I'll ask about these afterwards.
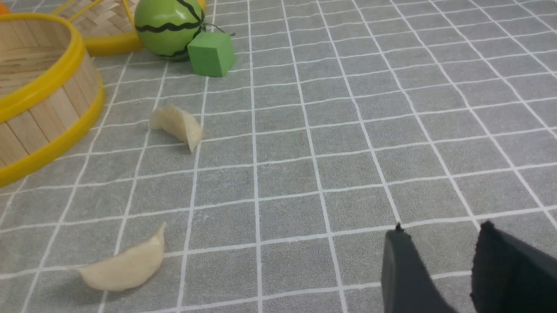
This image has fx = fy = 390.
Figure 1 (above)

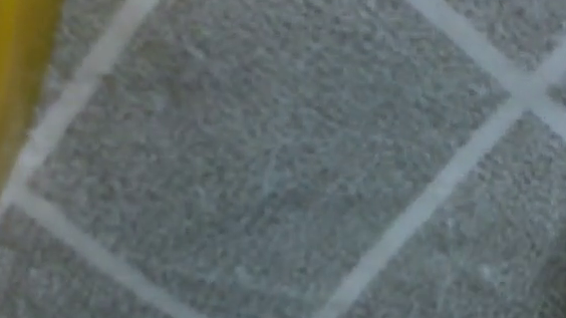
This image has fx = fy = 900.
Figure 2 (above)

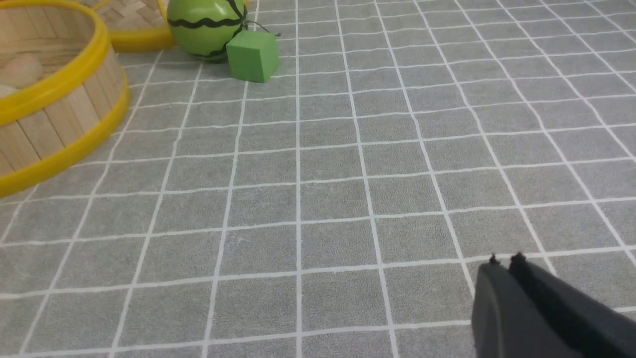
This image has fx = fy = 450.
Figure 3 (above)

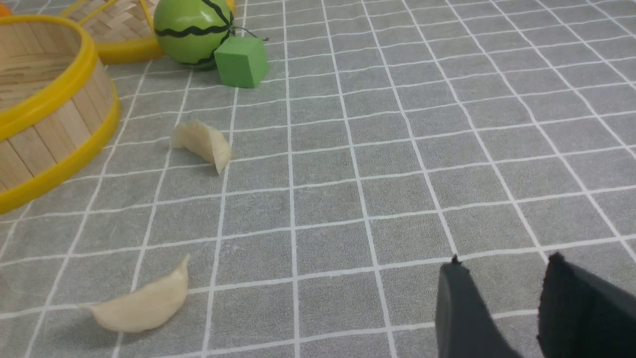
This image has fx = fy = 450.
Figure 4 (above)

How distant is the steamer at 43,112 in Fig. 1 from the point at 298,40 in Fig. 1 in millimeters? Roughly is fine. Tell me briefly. Around 277 millimetres.
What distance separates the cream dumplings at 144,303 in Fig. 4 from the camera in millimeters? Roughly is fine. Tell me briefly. Its depth is about 237 millimetres.
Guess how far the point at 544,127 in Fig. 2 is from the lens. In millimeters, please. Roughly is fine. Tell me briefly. 107 millimetres.
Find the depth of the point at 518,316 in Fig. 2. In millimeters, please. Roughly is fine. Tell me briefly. Depth: 111 millimetres.
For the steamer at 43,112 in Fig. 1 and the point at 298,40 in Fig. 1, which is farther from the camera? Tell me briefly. The point at 298,40 in Fig. 1, I'd say.
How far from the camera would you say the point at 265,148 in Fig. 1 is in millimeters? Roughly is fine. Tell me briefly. It's roughly 333 millimetres from the lens.
